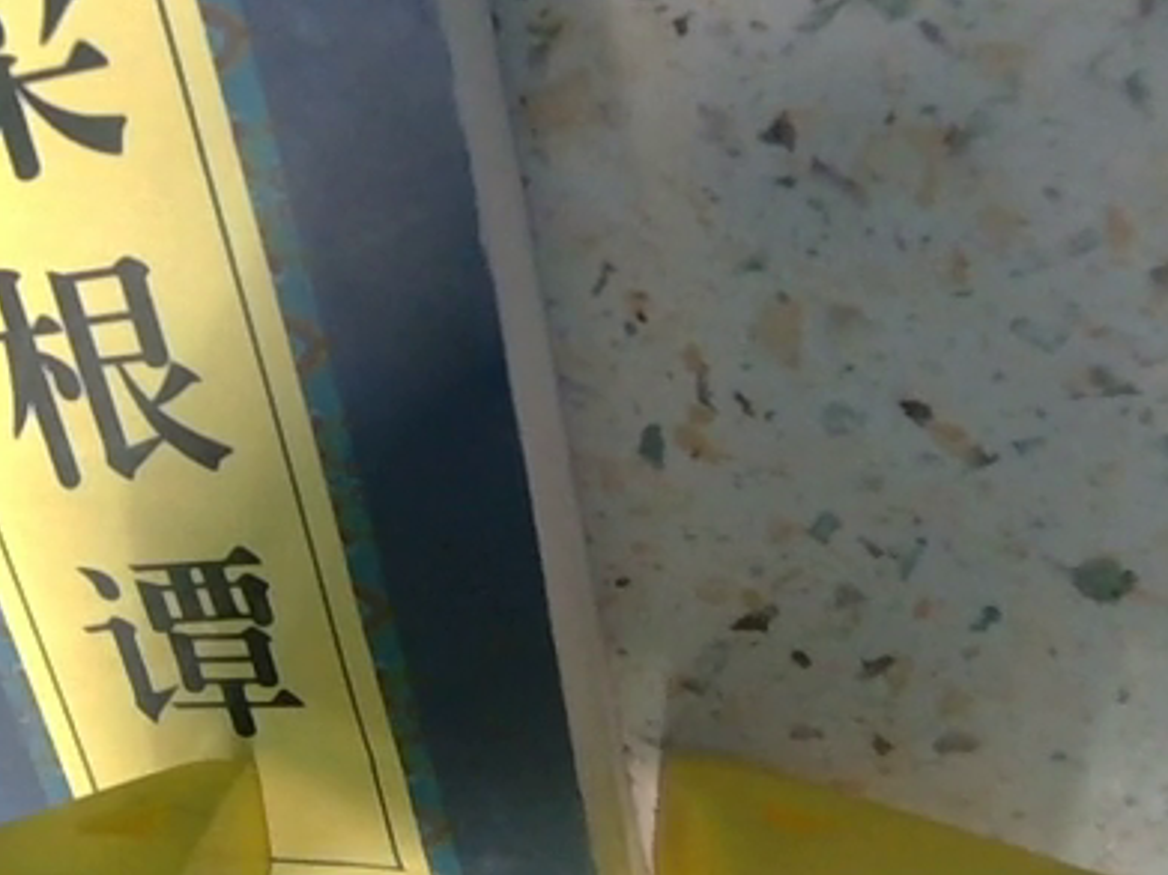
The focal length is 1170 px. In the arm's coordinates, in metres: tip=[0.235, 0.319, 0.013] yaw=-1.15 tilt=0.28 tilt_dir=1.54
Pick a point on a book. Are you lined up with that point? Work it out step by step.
Book: pixel (19, 404)
Where the gripper would land: (455, 813)
Gap right in the image ≈ -0.031 m
Gap up in the image ≈ 0.034 m
Image right, in the arm's axes = (cos(yaw), sin(yaw)) = (cos(-1.15), sin(-1.15)) = (0.408, -0.913)
Image up, in the arm's axes = (-sin(yaw), cos(yaw)) = (0.913, 0.408)
Move = gap right × image right + gap up × image up = -0.031 × (0.408, -0.913) + 0.034 × (0.913, 0.408) = (0.018, 0.042) m
Goal = tip + move = (0.235, 0.319) + (0.018, 0.042) = (0.253, 0.361) m
Length of the move = √(0.018² + 0.042²) = 0.046 m
Lined up (within 0.02 m)? 0.046 ≥ 0.02, so no
